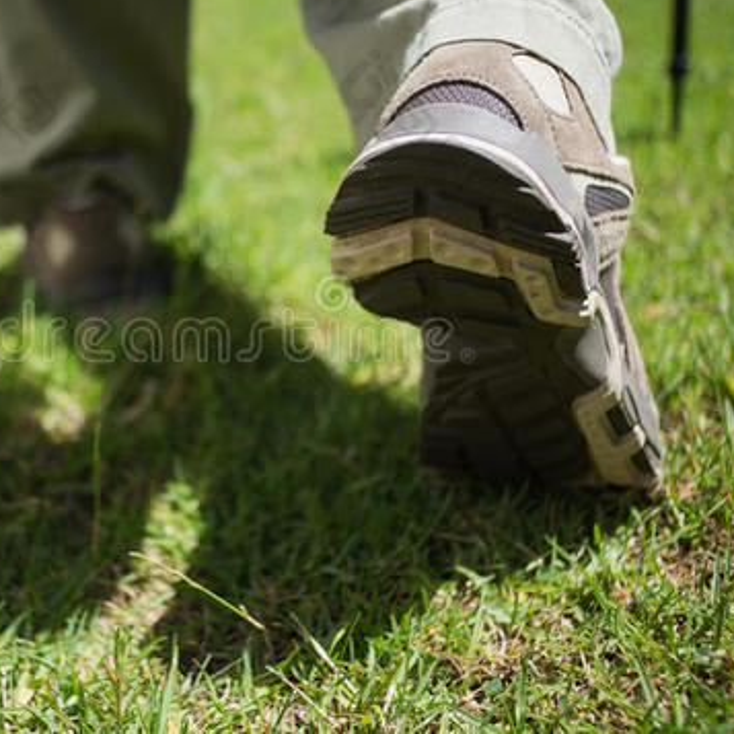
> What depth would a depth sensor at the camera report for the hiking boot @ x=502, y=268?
The hiking boot @ x=502, y=268 sits about 47.3cm away.
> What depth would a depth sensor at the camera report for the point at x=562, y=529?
The point at x=562, y=529 sits about 56.6cm away.
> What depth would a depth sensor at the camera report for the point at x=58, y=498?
The point at x=58, y=498 sits about 64.7cm away.
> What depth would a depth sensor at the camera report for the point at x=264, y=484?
The point at x=264, y=484 sits about 64.0cm away.
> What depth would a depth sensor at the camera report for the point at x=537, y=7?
The point at x=537, y=7 sits about 51.8cm away.
